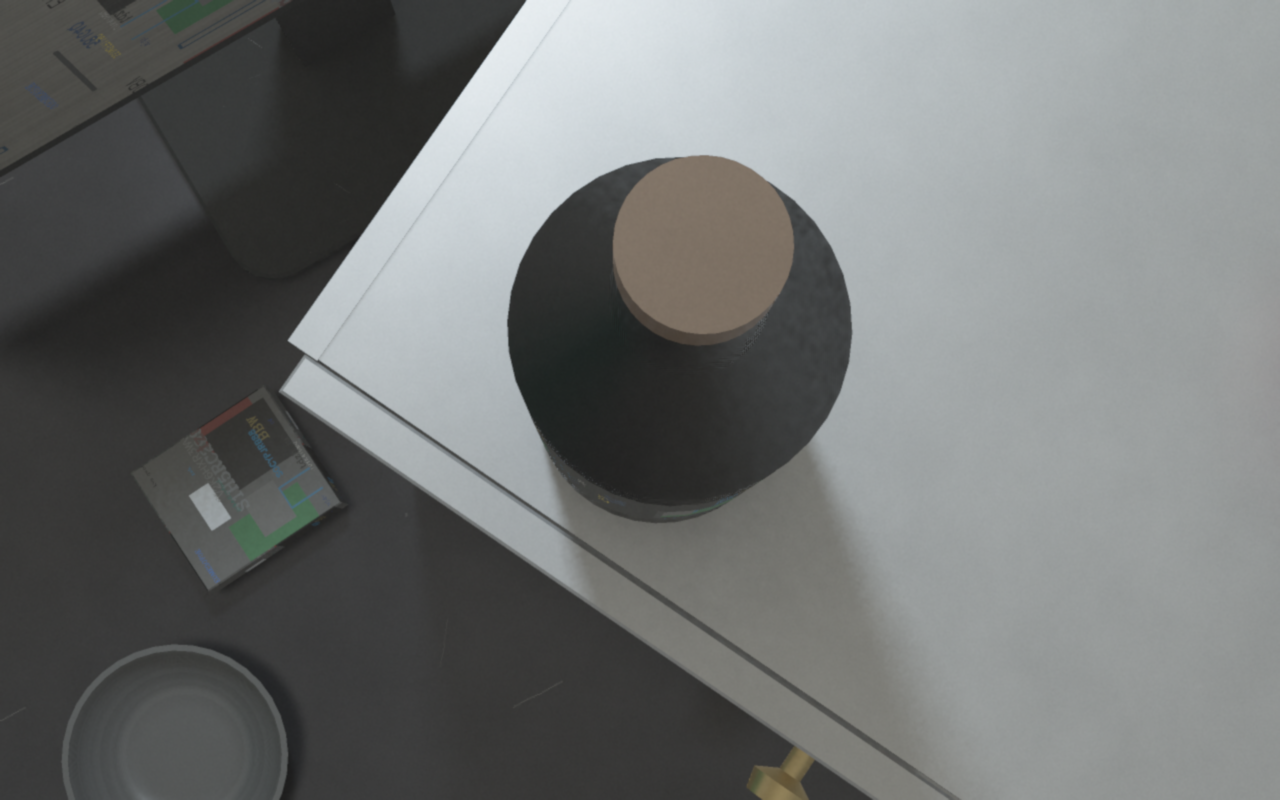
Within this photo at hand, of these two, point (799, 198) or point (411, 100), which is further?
point (411, 100)

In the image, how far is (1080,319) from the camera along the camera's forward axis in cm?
65.5

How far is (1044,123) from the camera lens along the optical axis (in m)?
0.660

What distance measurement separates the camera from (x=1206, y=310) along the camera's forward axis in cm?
65.6

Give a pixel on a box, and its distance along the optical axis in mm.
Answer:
(239, 488), 1067 mm

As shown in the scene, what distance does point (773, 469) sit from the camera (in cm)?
46.2

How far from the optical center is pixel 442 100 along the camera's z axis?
3.620 ft

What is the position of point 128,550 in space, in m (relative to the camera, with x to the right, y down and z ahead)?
(-0.263, 0.078, 1.091)

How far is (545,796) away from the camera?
42.66 inches

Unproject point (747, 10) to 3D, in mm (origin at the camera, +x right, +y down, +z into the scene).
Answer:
(34, -122, 662)

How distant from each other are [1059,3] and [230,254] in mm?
562

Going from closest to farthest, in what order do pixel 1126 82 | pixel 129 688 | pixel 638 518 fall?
pixel 638 518
pixel 1126 82
pixel 129 688

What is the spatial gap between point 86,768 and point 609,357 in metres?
0.723

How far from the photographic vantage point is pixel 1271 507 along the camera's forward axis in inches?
25.63

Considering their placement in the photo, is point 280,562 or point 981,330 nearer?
point 981,330

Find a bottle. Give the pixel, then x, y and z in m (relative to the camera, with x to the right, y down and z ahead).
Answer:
[677, 335], at (0.006, -0.011, 0.357)

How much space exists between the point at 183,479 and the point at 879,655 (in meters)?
0.520

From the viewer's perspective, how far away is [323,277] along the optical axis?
110.4 centimetres

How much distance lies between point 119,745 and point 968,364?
58.9 centimetres
